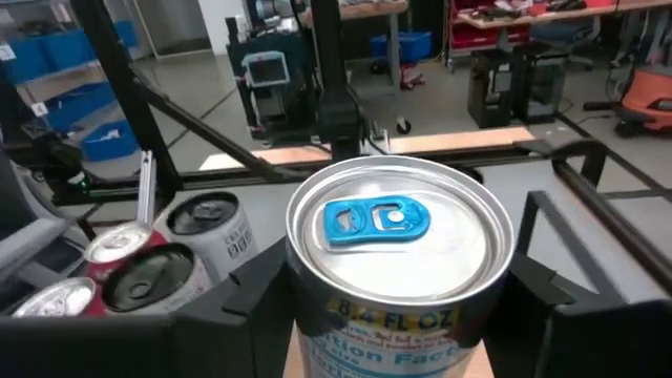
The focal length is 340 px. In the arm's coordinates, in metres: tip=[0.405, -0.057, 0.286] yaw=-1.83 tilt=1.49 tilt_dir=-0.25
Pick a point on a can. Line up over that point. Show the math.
Can: pixel (400, 229)
Where the gripper would land: (369, 248)
Offset right in the picture ~ 0.006 m
Offset up in the picture ~ -0.023 m, after correcting for the viewing angle (in raw pixels, the point is above the landing spot)
Picture right, in the arm's axes = (cos(yaw), sin(yaw)) = (cos(-1.83), sin(-1.83)) = (-0.256, -0.967)
Picture up, in the arm's axes = (-sin(yaw), cos(yaw)) = (0.967, -0.256)
Move = offset right * picture right + offset up * picture up = 0.006 * (-0.256, -0.967) + (-0.023) * (0.967, -0.256) = (-0.024, 0.000) m
New position = tip + move = (0.405, -0.057) + (-0.024, 0.000) = (0.381, -0.057) m
Length of the move = sqrt((-0.024)**2 + 0.000**2) = 0.024 m
Lined up to begin with (within 0.02 m)? 0.024 >= 0.02, so no
